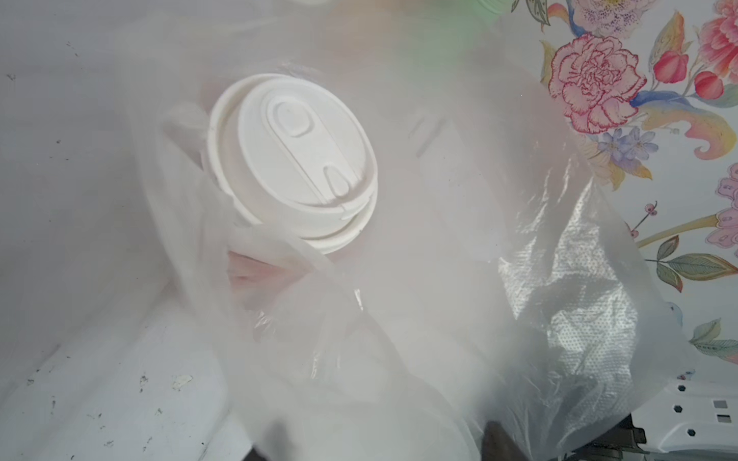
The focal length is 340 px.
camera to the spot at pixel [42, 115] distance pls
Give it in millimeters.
~268 mm
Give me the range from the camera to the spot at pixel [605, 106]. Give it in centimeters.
~55.8 cm
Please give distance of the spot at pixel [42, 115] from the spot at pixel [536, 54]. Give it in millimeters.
~678 mm
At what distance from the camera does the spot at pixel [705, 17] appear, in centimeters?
~45.3 cm
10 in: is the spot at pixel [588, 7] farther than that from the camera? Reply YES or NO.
YES
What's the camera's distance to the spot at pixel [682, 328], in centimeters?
~54.1 cm
